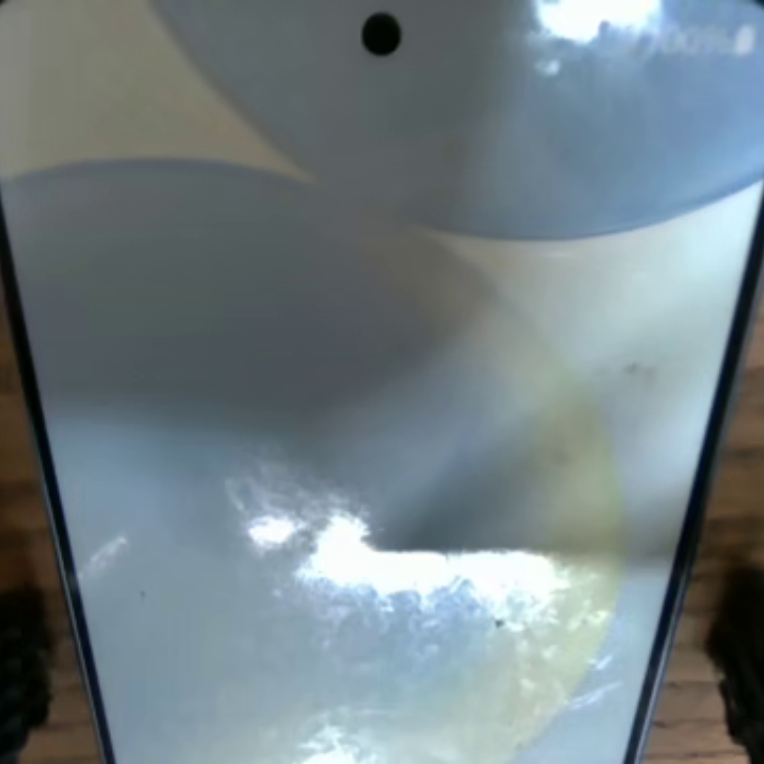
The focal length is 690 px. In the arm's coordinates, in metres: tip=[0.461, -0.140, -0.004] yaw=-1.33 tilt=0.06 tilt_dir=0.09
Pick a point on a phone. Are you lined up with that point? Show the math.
Phone: at (383, 223)
Where the gripper would land: (355, 627)
Gap right in the image ≈ 0.003 m
Gap up in the image ≈ 0.055 m
Image right, in the arm's axes = (cos(yaw), sin(yaw)) = (cos(-1.33), sin(-1.33)) = (0.238, -0.971)
Image up, in the arm's axes = (-sin(yaw), cos(yaw)) = (0.971, 0.238)
Move = gap right × image right + gap up × image up = 0.003 × (0.238, -0.971) + 0.055 × (0.971, 0.238) = (0.054, 0.010) m
Goal = tip + move = (0.461, -0.140) + (0.054, 0.010) = (0.515, -0.130) m
Length of the move = √(0.054² + 0.010²) = 0.055 m
Lined up (within 0.02 m)? 0.055 ≥ 0.02, so no
